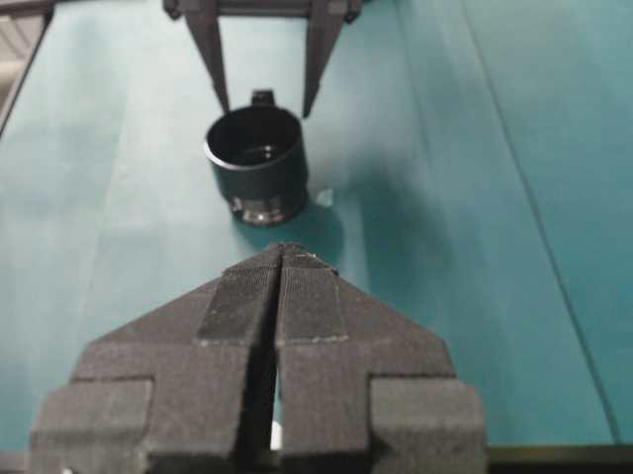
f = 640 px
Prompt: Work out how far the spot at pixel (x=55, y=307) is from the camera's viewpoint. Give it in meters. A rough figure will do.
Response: Approximately 0.45 meters

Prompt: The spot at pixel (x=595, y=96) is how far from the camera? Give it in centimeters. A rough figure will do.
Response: Approximately 53 centimeters

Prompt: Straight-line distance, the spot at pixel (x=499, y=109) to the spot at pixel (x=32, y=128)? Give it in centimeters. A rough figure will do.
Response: Approximately 41 centimeters

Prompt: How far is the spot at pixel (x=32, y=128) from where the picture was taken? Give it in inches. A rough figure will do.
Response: Approximately 23 inches

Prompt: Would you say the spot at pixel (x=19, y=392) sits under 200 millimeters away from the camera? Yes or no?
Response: No

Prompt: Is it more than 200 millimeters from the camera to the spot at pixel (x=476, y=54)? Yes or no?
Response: Yes

